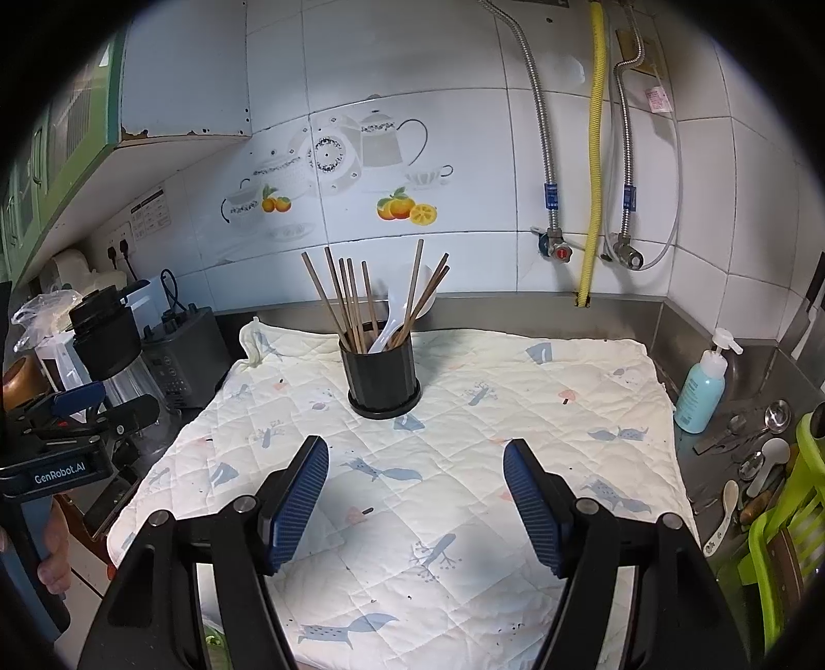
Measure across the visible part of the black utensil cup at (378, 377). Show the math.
Physical size ≈ 9.7 cm
Edge pixels: (348, 383), (414, 372)
Size in the image = sqrt((414 - 348)^2 + (383 - 372)^2) = 67 px
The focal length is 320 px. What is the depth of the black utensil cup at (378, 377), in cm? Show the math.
Depth = focal length * physical size / size in the image = 320 * 9.7 / 67 = 46.3 cm
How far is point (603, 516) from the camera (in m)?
0.066
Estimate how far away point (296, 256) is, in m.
0.555
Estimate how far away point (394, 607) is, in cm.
22.4
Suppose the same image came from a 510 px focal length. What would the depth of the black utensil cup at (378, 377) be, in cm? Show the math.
Depth = focal length * physical size / size in the image = 510 * 9.7 / 67 = 73.8 cm
